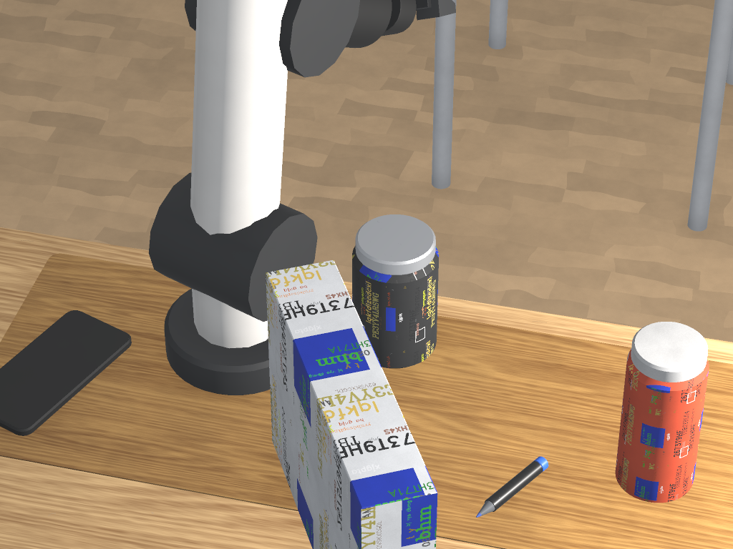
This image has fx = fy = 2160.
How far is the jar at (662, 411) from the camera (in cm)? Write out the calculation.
Physical span ≈ 6.4 cm
Edges: (622, 407), (702, 416)
Span in pixels = √((702 - 622)² + (416 - 407)²) = 81 px
Distance = focal length · physical span / span in pixels = 2160 · 6.4 / 81 = 170.7 cm
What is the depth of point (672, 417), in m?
1.728
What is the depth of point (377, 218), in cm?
189.1
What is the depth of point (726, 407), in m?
1.887
